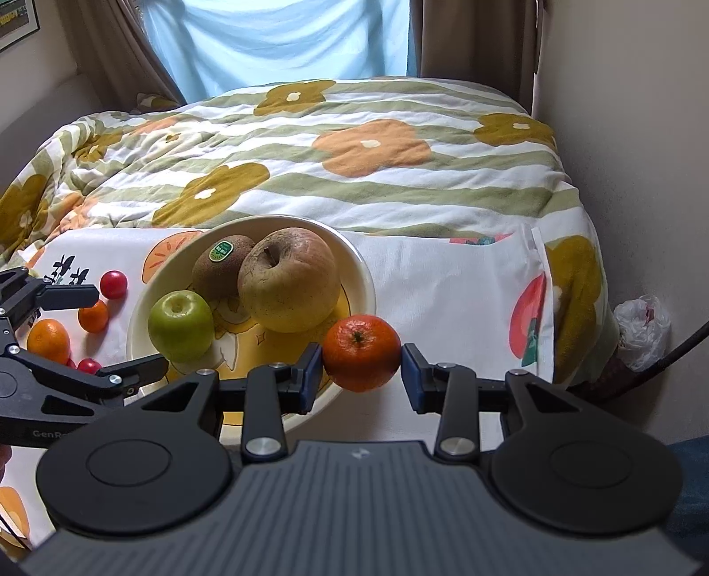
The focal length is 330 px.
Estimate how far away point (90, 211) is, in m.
0.778
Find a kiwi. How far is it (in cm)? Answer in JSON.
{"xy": [215, 270], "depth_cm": 24.6}
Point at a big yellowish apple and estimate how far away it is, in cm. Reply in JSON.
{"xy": [289, 278], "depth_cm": 19.8}
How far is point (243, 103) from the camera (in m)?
1.064
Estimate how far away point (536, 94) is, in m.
1.024
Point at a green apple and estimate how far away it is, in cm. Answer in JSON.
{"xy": [181, 324], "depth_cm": 19.5}
